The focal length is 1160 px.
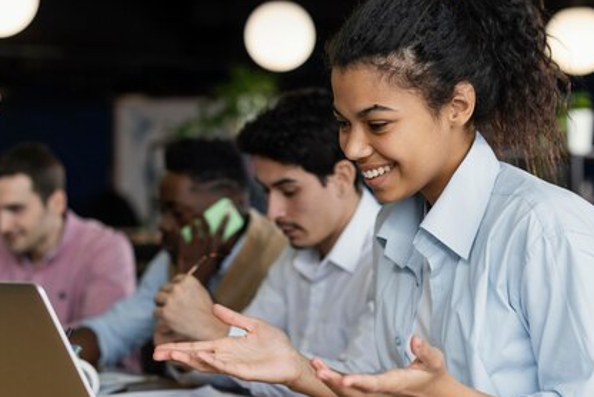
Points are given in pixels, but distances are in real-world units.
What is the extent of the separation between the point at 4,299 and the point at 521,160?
0.99m

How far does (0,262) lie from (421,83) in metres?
2.79

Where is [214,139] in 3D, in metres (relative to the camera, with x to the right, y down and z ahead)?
(-0.26, -0.19, 3.72)

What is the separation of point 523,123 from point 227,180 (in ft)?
5.75

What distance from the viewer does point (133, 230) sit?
11.0m

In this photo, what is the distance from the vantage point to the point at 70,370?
4.40 feet

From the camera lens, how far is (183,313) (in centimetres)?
253

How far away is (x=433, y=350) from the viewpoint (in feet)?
4.82

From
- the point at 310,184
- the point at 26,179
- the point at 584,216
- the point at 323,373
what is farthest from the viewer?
the point at 26,179

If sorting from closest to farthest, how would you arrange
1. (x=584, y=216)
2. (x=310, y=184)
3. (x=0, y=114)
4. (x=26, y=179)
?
(x=584, y=216)
(x=310, y=184)
(x=26, y=179)
(x=0, y=114)

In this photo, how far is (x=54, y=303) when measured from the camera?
408cm

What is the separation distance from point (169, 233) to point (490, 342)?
1.82 m

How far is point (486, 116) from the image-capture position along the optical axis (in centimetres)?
190

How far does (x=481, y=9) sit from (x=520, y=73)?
12 cm

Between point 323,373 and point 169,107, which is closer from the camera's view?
point 323,373

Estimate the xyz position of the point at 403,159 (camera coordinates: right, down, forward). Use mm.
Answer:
(165, -61, 1801)

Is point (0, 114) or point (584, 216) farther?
point (0, 114)

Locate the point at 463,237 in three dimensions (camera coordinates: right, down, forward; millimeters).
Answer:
(255, 60, 1778)

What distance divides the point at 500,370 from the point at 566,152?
455mm

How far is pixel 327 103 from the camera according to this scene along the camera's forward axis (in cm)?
290

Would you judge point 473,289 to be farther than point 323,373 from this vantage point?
Yes

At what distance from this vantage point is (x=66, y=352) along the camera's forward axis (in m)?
1.34

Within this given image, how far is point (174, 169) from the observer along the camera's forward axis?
355 centimetres
